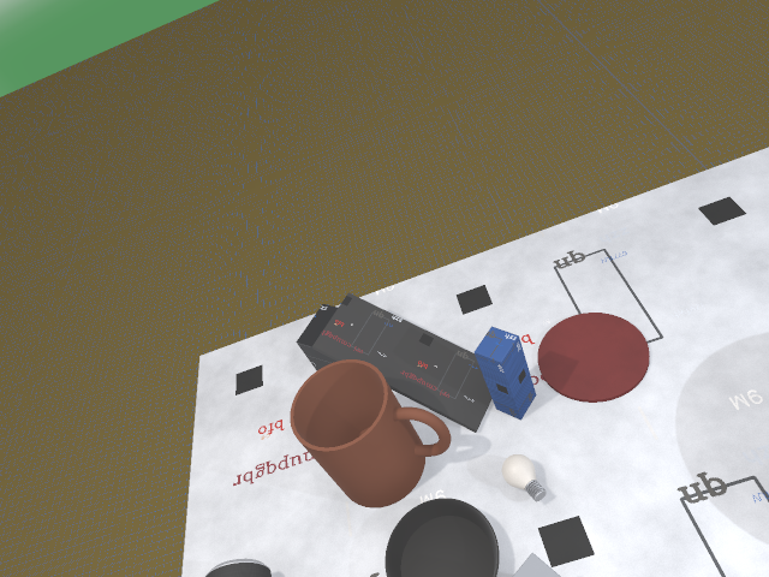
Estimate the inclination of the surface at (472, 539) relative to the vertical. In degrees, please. 90°
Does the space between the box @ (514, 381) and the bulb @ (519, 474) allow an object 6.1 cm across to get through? No
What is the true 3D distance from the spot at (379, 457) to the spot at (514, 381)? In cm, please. 12.8 cm
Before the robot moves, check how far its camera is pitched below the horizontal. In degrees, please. 43°
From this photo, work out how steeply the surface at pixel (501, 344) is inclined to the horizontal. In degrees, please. 0°
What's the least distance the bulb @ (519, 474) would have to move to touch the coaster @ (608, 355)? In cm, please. 7.2 cm
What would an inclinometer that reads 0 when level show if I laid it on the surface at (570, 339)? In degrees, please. 0°
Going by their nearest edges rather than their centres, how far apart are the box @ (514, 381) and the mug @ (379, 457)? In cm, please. 5.5 cm
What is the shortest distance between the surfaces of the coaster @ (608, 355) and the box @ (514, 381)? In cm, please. 1.5 cm
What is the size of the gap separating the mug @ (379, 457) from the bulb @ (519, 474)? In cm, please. 4.5 cm
